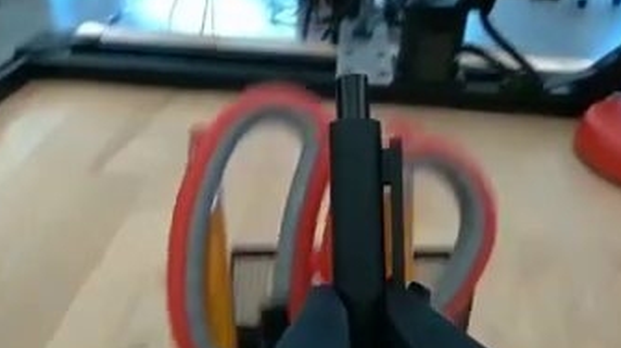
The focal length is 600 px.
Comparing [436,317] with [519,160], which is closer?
[436,317]

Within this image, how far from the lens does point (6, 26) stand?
10.451 ft

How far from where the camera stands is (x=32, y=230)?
1.126 ft

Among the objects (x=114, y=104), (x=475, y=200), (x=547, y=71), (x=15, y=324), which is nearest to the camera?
(x=475, y=200)

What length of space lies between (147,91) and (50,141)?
112 millimetres

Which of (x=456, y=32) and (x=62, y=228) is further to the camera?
(x=456, y=32)

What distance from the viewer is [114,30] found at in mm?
630

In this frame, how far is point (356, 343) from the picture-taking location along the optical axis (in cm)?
8.0

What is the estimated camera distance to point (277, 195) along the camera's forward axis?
15.39 inches

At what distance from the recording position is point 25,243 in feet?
1.091

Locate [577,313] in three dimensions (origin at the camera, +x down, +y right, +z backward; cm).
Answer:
(7.2, 13.7, -30.3)

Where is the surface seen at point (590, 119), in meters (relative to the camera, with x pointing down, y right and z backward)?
(-0.041, 0.214, -0.460)

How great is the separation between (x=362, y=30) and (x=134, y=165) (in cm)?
30.6

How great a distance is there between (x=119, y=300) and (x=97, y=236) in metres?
0.060

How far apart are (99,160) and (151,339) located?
0.184 metres

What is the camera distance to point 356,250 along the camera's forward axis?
10.1 cm

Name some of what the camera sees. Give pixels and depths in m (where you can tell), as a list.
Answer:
- slim black pen (353,173): 0.104 m
- red-handled scissors (325,237)

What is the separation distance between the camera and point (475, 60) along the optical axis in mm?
561
